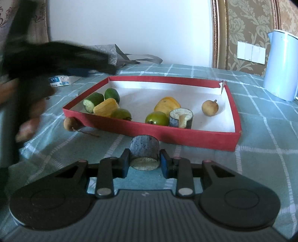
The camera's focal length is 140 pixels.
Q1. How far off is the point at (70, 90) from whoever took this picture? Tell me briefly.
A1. Roughly 42.9 centimetres from the viewpoint.

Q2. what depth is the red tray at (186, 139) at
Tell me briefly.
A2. 17.8 centimetres or so.

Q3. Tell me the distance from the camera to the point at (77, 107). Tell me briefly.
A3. About 29.0 centimetres from the camera.

